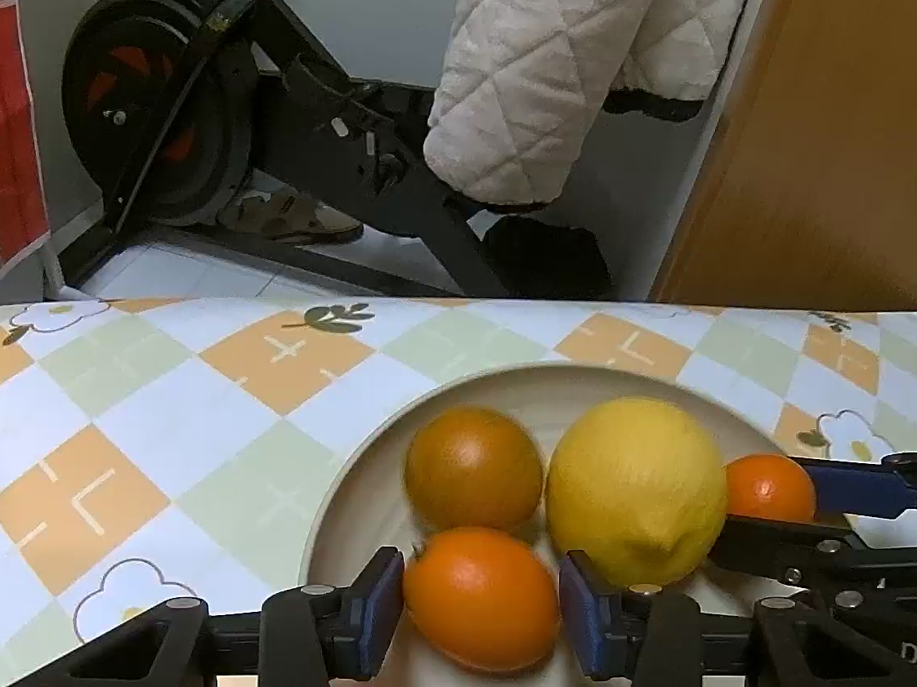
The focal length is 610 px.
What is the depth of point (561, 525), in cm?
17.5
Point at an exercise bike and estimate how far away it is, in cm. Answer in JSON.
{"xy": [172, 111], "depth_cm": 81.2}
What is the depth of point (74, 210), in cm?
105.4
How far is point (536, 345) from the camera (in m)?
0.284
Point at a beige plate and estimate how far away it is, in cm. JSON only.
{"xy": [363, 516], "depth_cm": 18.1}
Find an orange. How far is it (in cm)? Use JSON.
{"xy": [481, 598], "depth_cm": 14.0}
